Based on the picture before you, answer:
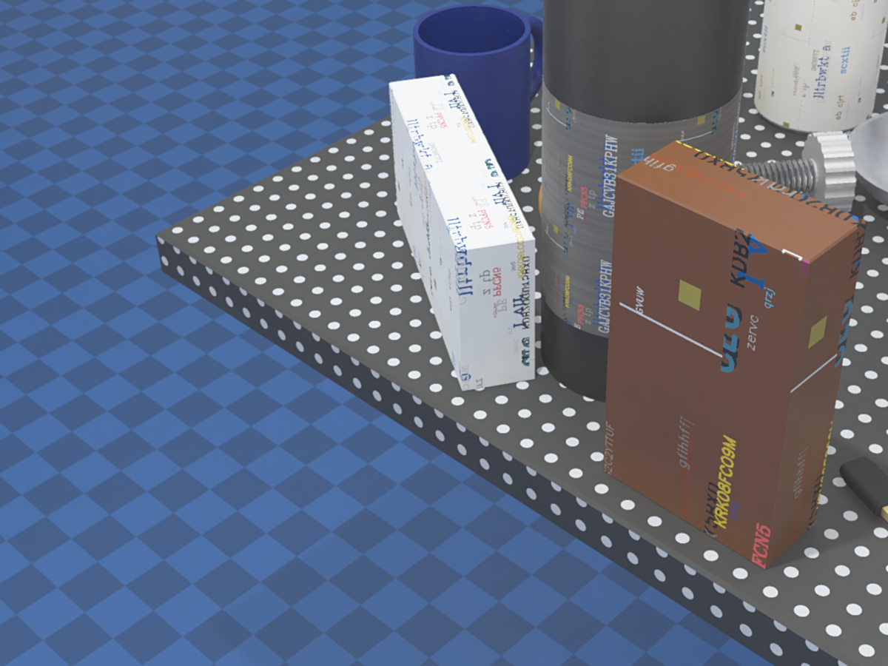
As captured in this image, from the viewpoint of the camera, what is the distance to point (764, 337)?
21.39 inches

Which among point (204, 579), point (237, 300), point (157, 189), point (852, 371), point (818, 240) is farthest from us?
point (157, 189)

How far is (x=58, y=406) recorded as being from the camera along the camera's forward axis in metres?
1.736

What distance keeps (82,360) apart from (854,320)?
1.257 m

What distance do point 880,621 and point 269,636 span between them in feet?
3.099

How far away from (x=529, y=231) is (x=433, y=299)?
4.08 inches

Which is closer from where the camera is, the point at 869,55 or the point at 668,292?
the point at 668,292

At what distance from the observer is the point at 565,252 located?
2.165ft

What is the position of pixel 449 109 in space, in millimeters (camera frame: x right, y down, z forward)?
(3, -118, 760)

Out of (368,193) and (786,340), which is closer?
(786,340)

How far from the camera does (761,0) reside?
105.0 centimetres

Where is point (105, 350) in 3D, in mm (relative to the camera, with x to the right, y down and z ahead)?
(-431, 22, 1821)

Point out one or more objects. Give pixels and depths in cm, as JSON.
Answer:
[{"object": "box", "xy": [726, 345], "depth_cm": 56.0}]

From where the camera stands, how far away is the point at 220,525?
1.564m

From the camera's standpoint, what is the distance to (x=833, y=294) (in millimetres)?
537

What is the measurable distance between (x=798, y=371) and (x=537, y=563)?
98.7cm

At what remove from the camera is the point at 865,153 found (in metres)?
0.842

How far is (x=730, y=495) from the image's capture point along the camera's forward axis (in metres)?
0.600
